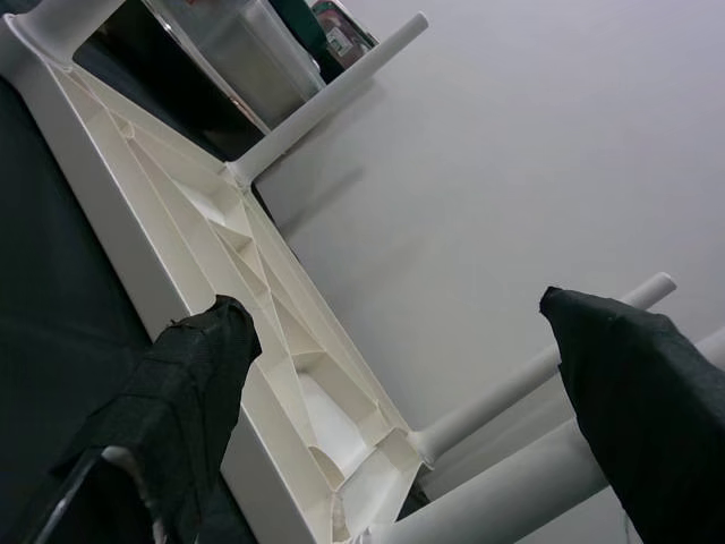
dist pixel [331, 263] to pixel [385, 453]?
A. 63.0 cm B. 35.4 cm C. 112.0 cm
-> B
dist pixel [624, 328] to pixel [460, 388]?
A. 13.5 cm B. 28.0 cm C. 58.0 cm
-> C
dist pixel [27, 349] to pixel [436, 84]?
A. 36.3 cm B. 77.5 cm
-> B
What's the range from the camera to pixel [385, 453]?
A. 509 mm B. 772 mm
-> A
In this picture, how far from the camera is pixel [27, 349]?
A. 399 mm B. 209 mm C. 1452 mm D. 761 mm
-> B
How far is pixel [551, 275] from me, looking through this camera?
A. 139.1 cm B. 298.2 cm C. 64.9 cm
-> C
